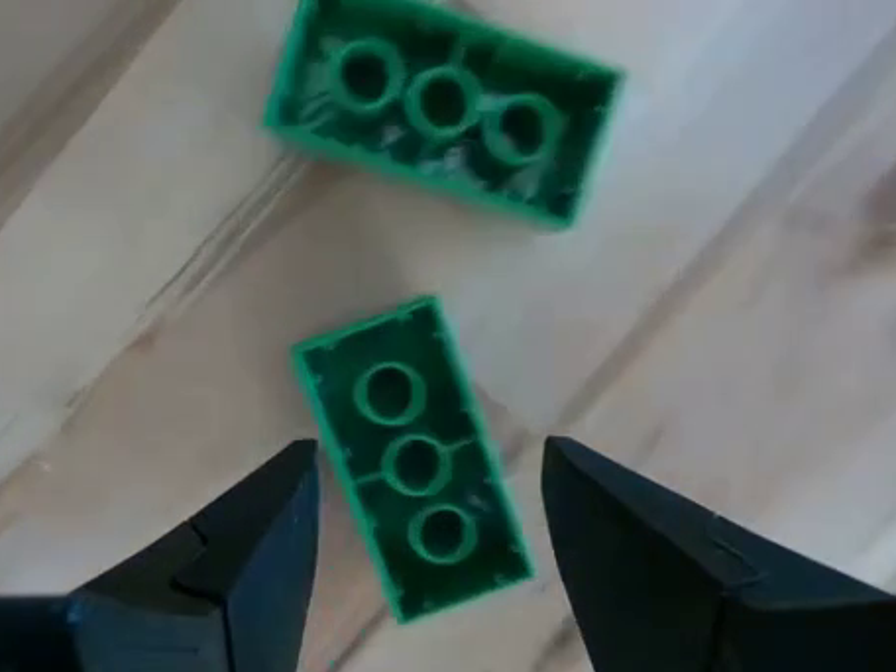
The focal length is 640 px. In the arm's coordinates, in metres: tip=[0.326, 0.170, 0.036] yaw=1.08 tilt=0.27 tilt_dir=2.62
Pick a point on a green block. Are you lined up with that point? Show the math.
Green block: at (407, 443)
Where the gripper would land: (429, 435)
Gap right in the image ≈ -0.004 m
Gap up in the image ≈ -0.001 m
Image right, in the arm's axes = (cos(yaw), sin(yaw)) = (cos(1.08), sin(1.08)) = (0.471, 0.882)
Image up, in the arm's axes = (-sin(yaw), cos(yaw)) = (-0.882, 0.471)
Move = gap right * image right + gap up * image up = -0.004 * (0.471, 0.882) + (-0.001) * (-0.882, 0.471) = (-0.001, -0.004) m
Target = tip + move = (0.326, 0.170) + (-0.001, -0.004) = (0.325, 0.166) m
Length of the move = sqrt((-0.001)^2 + (-0.004)^2) = 0.004 m
Lined up (within 0.02 m)? 0.004 < 0.02, so yes
